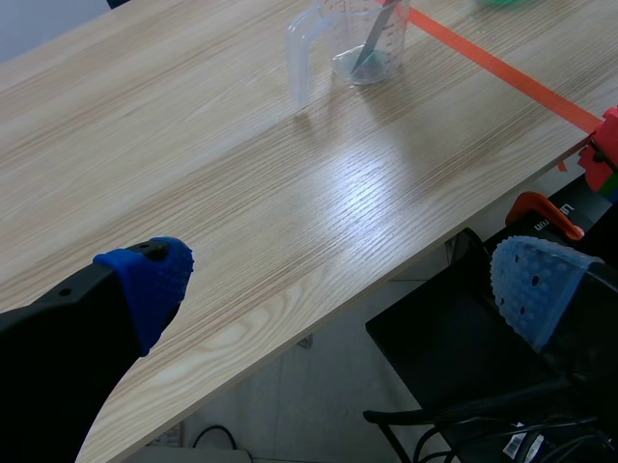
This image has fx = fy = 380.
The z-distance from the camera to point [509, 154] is 33 cm.
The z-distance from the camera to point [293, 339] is 28 cm.
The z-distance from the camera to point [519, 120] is 34 cm.
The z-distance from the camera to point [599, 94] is 34 cm.
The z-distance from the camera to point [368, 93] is 39 cm.
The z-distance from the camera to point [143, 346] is 9 cm.
